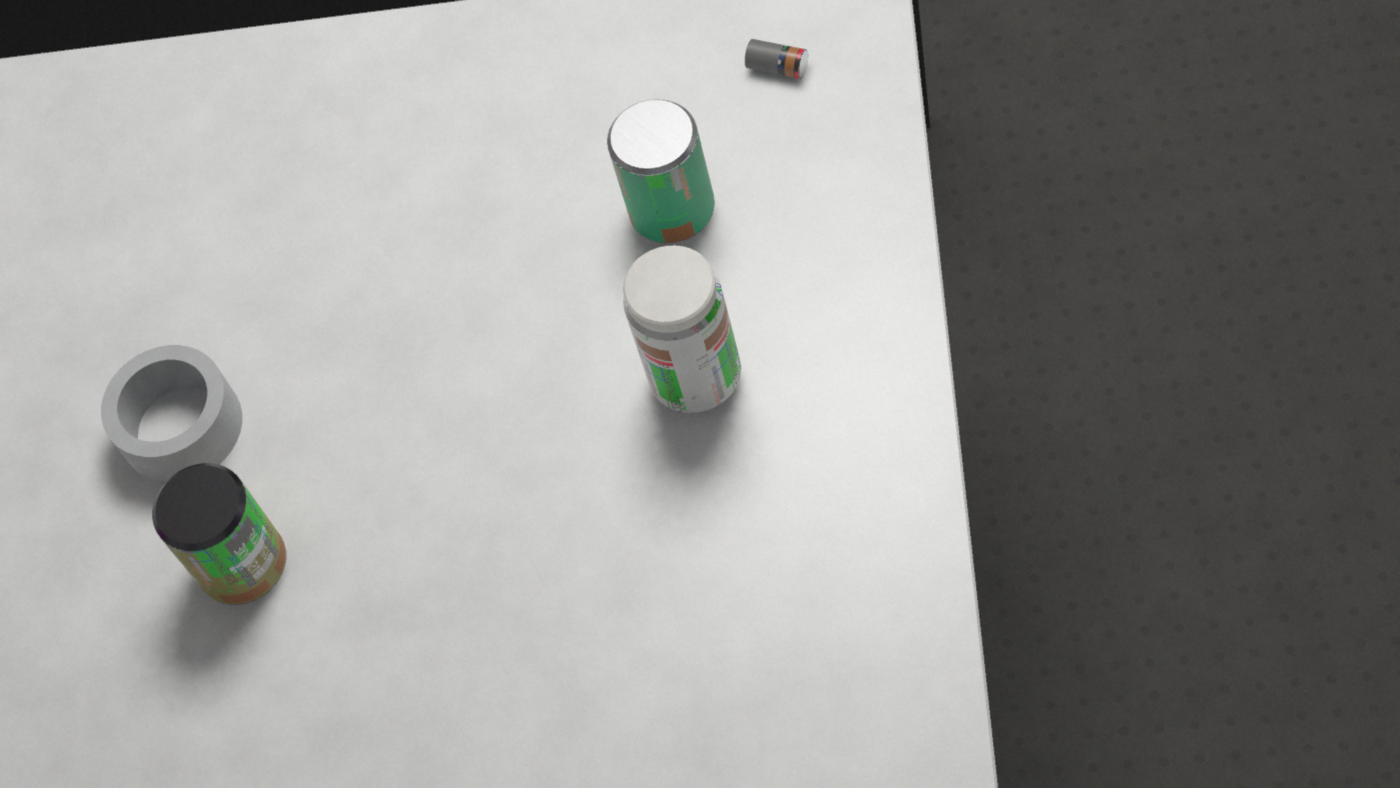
Give me the range from the camera to the can located at <661, 170>. No need to be exact.
181 centimetres
Give me the range from the camera to point <1358, 478>. No need to be exact.
244 centimetres
Give me the range from the camera to the jar located at <681, 329>. No need to be exact.
171 centimetres
Give me the range from the camera to the battery located at <776, 58>. No need to be exact.
195 centimetres
Give me the range from the camera to point <419, 24>. No need to be exact.
206 centimetres
Give me the range from the camera to point <955, 89>. No need to be exact.
276 centimetres
Less than 400 centimetres between the lens and point <609, 563>? True or false?
True
Point <105, 0> or point <185, 500>, farther from camera?
Point <105, 0>
